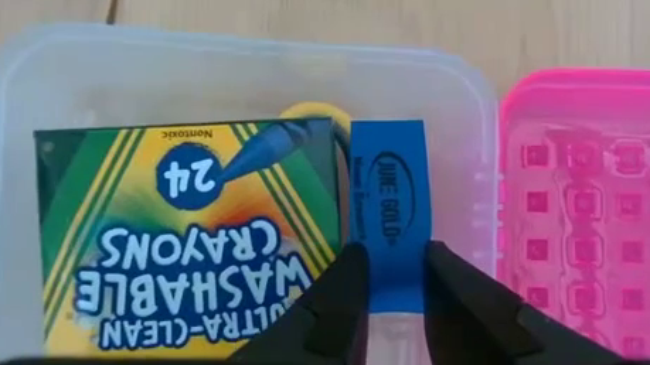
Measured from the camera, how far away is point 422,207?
108mm

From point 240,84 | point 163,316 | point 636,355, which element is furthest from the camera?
point 636,355

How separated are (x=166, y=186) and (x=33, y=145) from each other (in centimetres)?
3.7

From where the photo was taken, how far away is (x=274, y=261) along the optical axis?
0.112 metres

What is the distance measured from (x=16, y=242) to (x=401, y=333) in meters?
0.114

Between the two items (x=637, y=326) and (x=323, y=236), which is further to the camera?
(x=637, y=326)

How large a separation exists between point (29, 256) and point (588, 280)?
17.7 cm

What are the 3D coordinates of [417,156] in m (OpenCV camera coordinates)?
(0.023, -0.006, 0.112)

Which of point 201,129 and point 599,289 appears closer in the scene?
point 201,129

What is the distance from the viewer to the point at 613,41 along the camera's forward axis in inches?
7.01

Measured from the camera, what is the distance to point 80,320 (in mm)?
106

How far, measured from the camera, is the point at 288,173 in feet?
0.380

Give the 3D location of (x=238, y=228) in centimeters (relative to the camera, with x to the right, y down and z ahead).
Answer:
(-2.1, 1.1, 11.2)

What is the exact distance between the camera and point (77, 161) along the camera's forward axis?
111 millimetres

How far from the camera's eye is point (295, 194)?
0.115m

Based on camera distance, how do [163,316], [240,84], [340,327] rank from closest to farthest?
[340,327] → [163,316] → [240,84]

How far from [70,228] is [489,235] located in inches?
4.30

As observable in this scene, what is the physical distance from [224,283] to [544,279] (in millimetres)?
115

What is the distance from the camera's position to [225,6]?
160 millimetres

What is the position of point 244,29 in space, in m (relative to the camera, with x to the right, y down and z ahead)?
(-0.028, -0.053, 0.161)

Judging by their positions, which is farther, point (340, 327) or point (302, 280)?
point (302, 280)

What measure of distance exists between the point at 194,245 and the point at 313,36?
3.54 inches

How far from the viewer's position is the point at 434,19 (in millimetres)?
170
